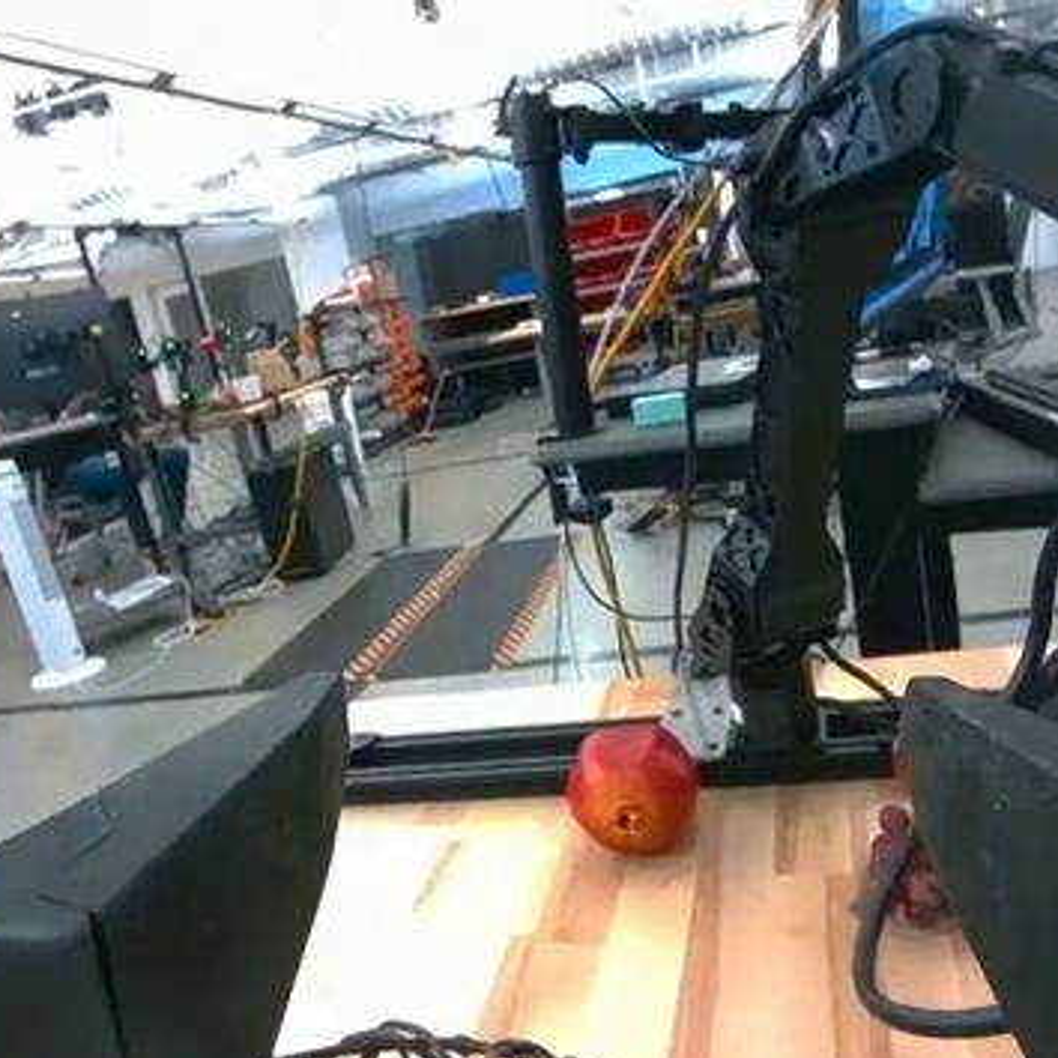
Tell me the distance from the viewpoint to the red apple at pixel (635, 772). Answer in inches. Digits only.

22.3

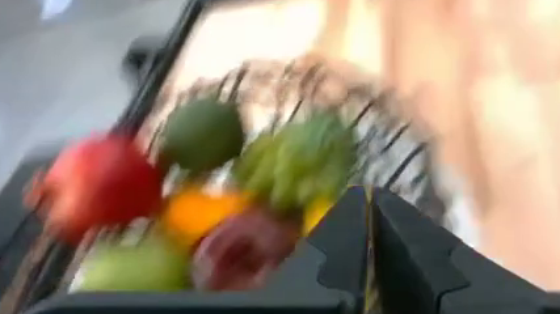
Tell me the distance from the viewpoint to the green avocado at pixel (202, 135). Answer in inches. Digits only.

12.7

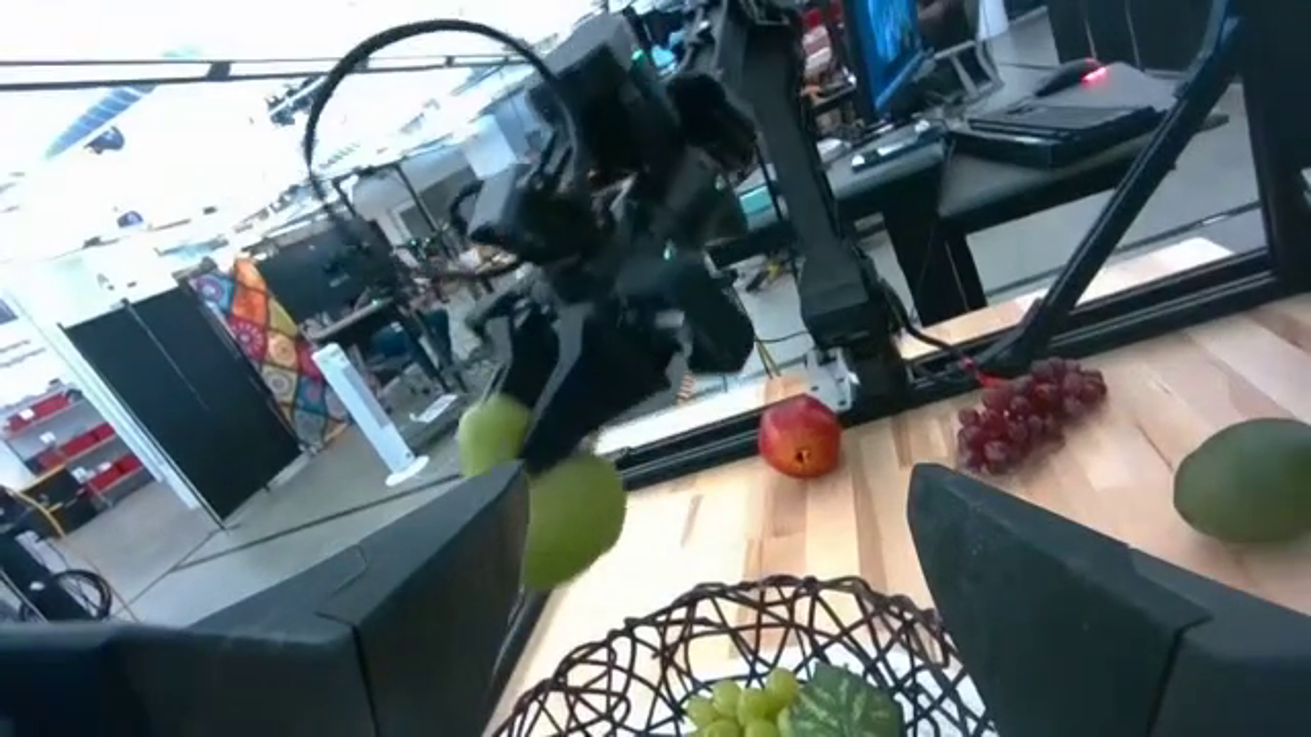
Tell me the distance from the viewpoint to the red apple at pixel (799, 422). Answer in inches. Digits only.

24.3

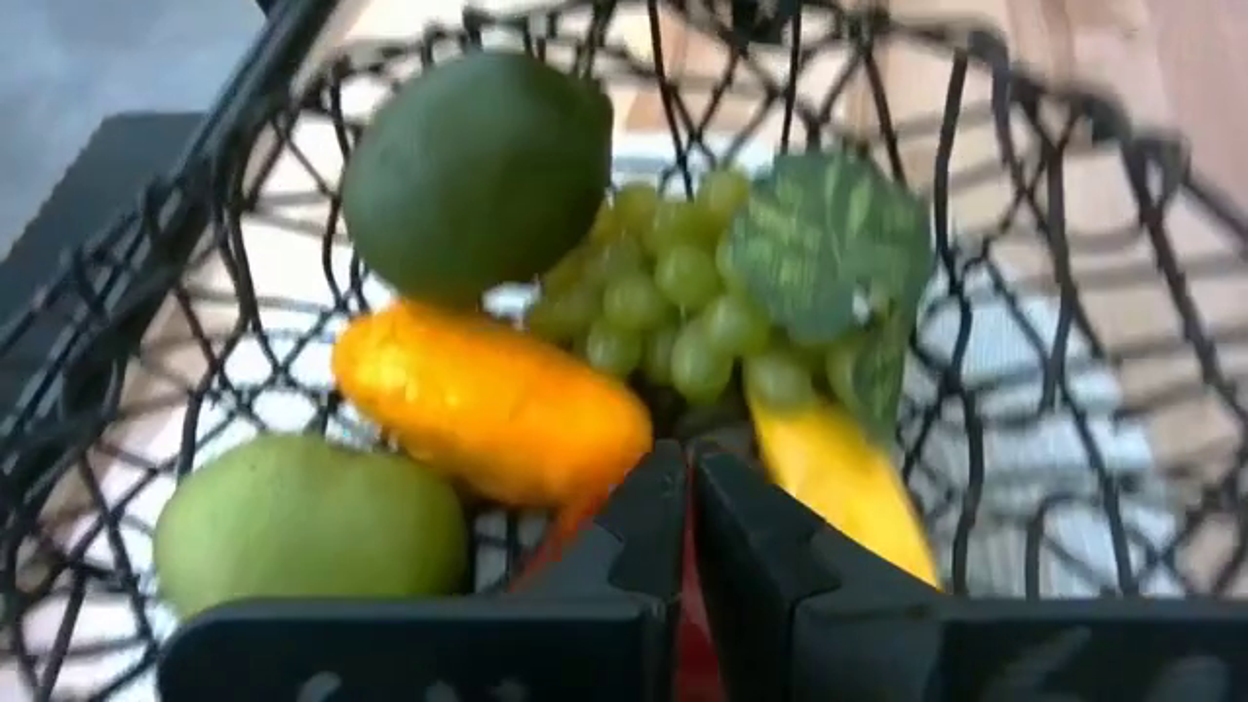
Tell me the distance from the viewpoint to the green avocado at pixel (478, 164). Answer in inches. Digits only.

6.4

